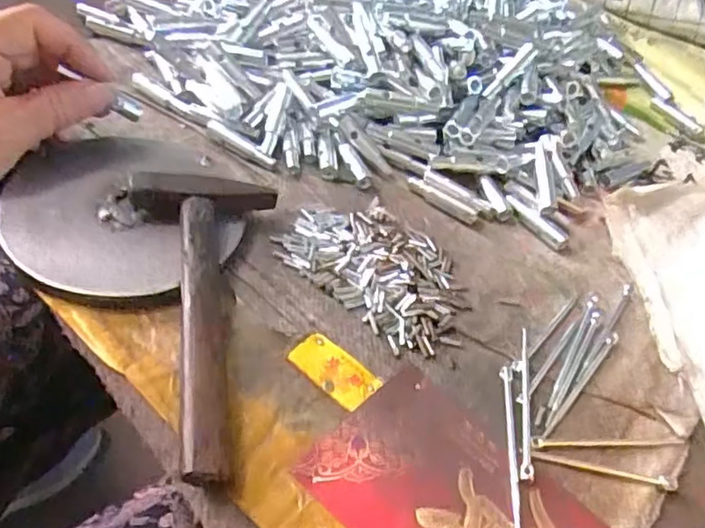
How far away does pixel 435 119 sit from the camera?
1.423ft

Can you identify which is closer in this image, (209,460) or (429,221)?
(209,460)

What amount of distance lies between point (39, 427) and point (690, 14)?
27.59 inches

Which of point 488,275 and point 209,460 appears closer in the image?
point 209,460

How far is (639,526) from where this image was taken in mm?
283

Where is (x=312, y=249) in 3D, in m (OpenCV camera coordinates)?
(-0.023, -0.008, 0.361)

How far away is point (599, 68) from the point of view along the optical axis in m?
0.560

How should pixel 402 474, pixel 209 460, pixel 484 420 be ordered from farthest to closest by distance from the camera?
pixel 484 420
pixel 402 474
pixel 209 460

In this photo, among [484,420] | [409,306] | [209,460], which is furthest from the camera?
[409,306]

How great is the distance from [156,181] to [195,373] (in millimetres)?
124

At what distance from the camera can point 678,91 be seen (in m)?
0.557

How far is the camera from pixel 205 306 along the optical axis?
0.303 m

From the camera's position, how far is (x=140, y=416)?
28.4 cm

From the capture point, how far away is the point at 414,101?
42.9 cm

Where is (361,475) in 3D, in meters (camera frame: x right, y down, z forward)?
(0.004, 0.095, 0.276)

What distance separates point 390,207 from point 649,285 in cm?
17.4

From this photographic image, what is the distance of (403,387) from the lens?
31.4cm

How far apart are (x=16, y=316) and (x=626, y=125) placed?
0.497m

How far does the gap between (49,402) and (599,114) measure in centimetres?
47.6

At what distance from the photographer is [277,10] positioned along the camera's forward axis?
0.478 m

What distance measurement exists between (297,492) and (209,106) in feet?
0.872

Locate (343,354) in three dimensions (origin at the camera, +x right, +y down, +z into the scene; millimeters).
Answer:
(-5, 47, 320)

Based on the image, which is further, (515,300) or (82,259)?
(515,300)
